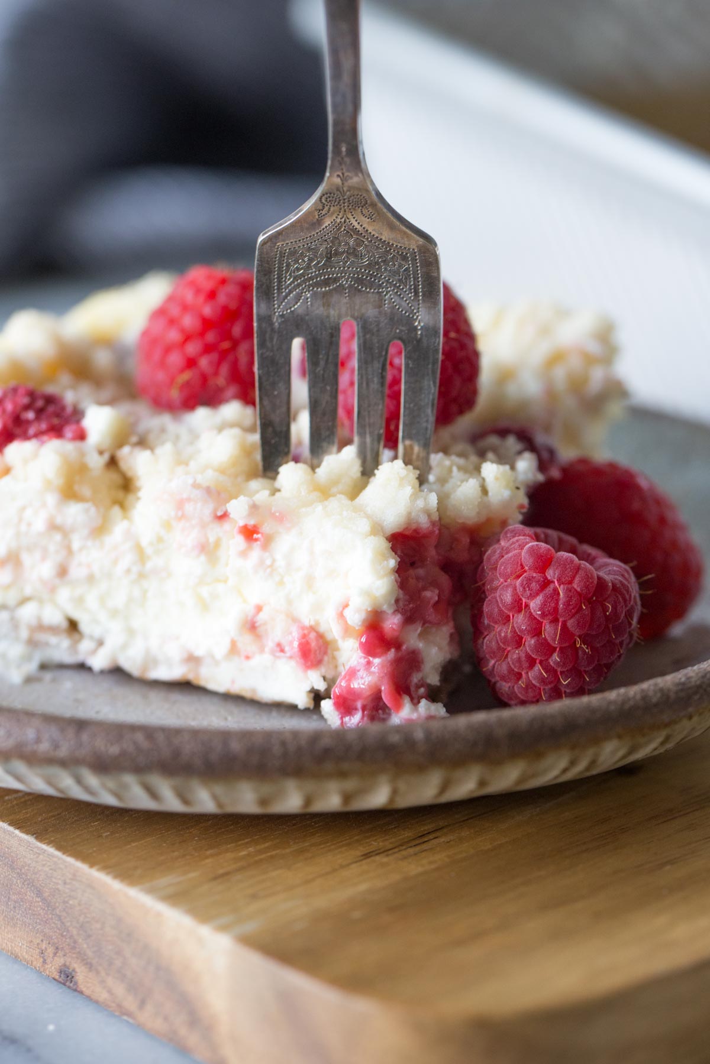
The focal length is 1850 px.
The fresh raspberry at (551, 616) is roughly 2.0 centimeters across.
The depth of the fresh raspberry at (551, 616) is 23.4 centimeters.
